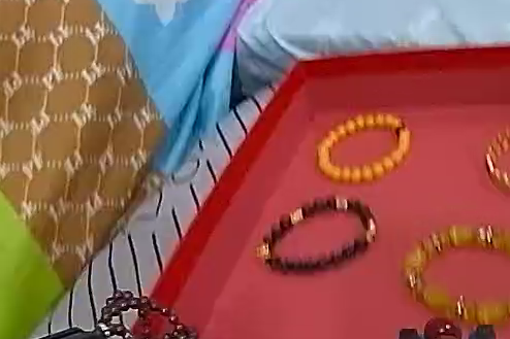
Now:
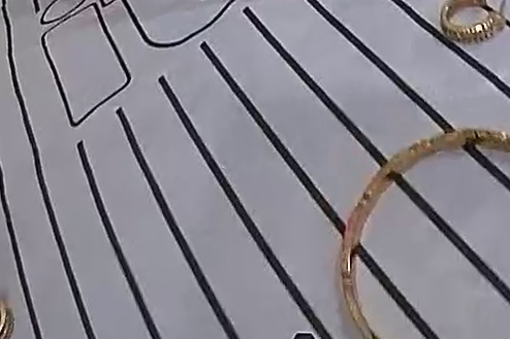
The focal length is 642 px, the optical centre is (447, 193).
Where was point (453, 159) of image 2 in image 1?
out of view
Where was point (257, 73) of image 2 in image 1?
out of view
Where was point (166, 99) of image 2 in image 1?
out of view
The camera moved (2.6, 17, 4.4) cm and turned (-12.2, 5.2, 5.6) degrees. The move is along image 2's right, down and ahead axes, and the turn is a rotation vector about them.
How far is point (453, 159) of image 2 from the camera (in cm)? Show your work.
In image 1: out of view, so can't triangulate
Depth ≈ 15.9 cm
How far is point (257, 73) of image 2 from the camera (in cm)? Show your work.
In image 1: out of view, so can't triangulate
Depth ≈ 19.0 cm
